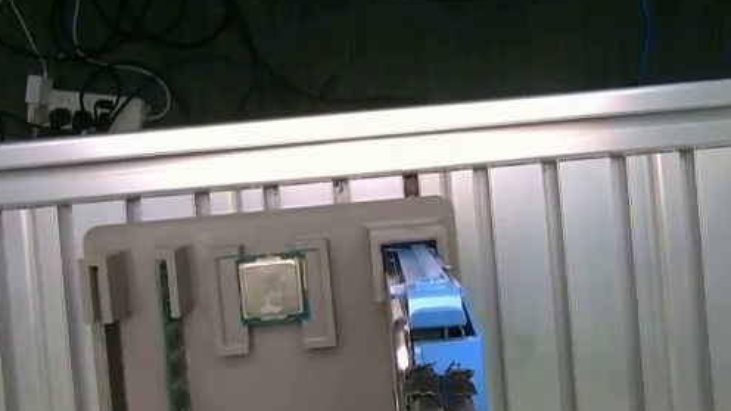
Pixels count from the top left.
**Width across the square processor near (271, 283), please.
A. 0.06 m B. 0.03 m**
B.

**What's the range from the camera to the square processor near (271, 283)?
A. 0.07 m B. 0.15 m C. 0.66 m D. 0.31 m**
D.

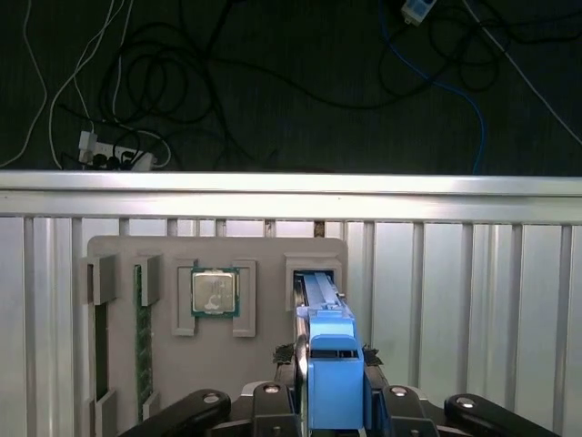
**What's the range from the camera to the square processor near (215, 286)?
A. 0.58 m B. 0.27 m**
B.

